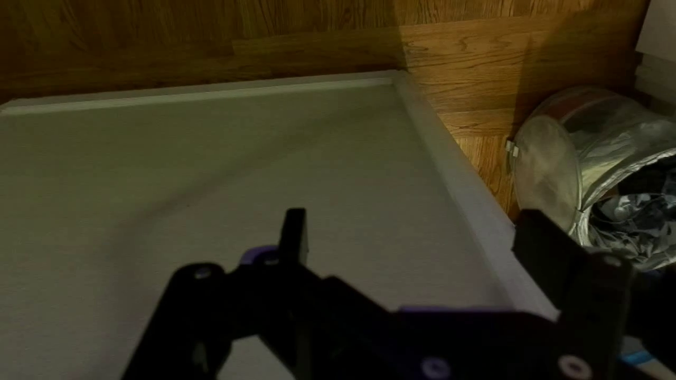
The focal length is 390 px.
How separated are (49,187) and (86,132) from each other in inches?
12.99

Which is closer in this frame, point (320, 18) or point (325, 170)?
point (325, 170)

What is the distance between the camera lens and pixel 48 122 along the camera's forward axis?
1160mm

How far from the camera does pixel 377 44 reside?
1357 mm

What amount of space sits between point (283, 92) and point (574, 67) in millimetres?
1059

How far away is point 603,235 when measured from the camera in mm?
1223

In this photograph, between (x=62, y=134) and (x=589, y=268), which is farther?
(x=62, y=134)

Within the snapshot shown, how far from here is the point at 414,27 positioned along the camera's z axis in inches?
52.52

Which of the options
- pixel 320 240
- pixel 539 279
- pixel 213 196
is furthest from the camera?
pixel 213 196

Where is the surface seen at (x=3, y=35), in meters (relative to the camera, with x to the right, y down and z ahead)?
(-1.151, -0.534, 1.328)

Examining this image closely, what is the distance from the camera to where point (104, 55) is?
4.450 ft

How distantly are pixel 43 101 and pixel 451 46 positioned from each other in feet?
4.639

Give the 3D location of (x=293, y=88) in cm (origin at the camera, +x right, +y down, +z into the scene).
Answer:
(-15.3, -34.2, 128.2)

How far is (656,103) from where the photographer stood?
1.354 m

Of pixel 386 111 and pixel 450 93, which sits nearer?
pixel 386 111

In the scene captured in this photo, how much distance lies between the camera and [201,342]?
8.4 centimetres

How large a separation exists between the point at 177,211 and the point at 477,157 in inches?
49.17

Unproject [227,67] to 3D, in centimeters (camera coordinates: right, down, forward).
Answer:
(-40.0, -44.2, 138.2)

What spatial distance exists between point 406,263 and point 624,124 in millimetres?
1038

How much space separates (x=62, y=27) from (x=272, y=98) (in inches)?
30.71

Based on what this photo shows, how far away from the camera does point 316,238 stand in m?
0.576

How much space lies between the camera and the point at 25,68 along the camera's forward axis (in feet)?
4.516

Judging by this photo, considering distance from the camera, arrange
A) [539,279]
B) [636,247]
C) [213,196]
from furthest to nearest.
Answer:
[636,247] > [213,196] > [539,279]
